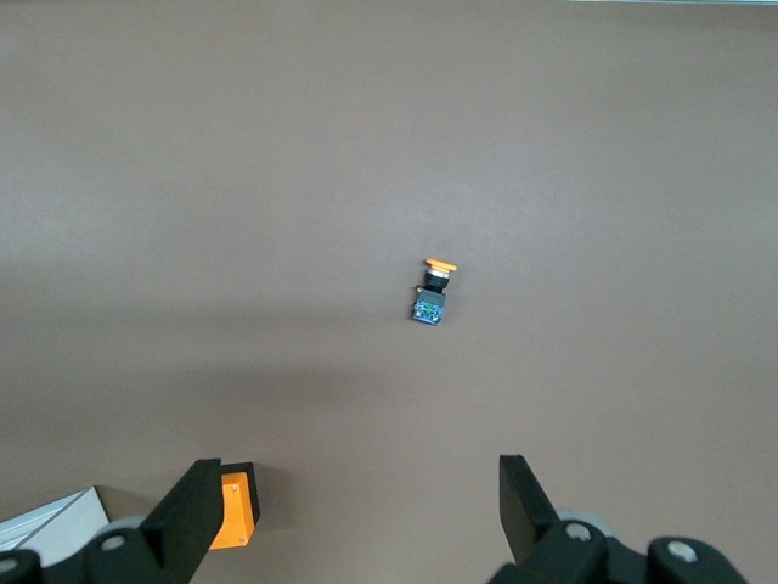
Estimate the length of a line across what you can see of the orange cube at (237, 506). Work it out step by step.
Actual size: about 8.7 cm
Edges: (230, 547), (243, 471)
Size in the image = sqrt((243 - 230)^2 + (547 - 471)^2) = 77 px
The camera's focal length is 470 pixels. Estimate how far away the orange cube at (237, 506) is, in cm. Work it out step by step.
Distance from the camera = focal length * actual size / size in the image = 470 * 8.7 / 77 = 53.1 cm
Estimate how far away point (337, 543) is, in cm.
62.7
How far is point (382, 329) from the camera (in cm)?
60.4
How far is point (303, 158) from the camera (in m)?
0.585
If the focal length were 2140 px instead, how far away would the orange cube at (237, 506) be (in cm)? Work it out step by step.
Distance from the camera = focal length * actual size / size in the image = 2140 * 8.7 / 77 = 241.8 cm
